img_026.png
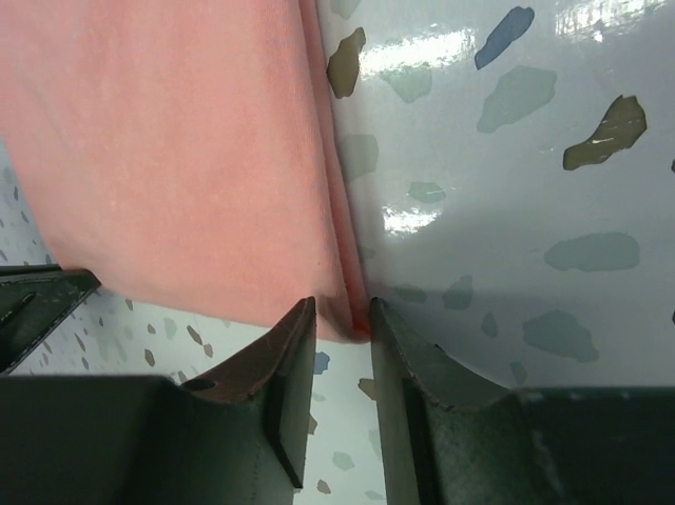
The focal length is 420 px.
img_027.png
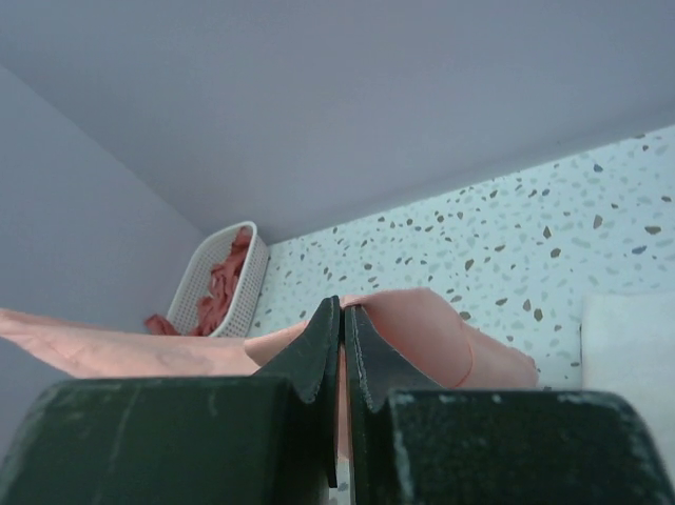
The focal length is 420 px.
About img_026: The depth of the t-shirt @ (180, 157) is 17.4 cm.
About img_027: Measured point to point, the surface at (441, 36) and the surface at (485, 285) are 40.5 cm apart.
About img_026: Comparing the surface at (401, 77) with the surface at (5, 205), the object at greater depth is the surface at (5, 205).
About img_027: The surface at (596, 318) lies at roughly 50.9 cm from the camera.
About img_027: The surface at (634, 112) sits 69.8 cm from the camera.
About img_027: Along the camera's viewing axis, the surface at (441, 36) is 64.3 cm out.
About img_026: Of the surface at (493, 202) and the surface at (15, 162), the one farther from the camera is the surface at (15, 162).
